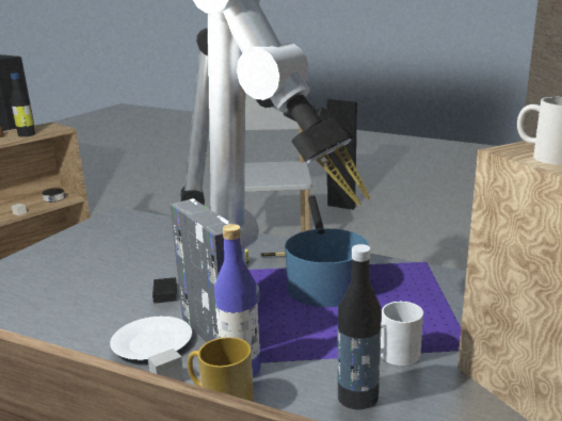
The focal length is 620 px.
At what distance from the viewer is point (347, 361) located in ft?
3.488

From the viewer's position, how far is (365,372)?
1.062 meters

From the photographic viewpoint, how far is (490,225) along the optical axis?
1.032m

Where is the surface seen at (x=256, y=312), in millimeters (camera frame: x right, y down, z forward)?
(-45, 191, 1165)

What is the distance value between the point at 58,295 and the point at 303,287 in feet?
1.923

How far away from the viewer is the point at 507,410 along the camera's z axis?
106.2cm

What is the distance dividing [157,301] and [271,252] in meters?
0.366

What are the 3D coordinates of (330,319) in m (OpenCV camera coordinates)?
(0.110, 0.244, 1.379)

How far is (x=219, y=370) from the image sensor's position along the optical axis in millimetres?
1046

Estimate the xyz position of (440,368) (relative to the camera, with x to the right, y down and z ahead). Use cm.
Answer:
(31.5, 31.2, 118.9)

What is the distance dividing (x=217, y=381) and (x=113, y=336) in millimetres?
362

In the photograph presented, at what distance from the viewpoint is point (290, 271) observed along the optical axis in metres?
1.451

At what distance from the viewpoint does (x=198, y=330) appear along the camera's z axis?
1340 mm

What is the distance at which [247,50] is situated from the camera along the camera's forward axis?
116.5cm

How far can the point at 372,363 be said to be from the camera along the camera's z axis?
3.484 feet
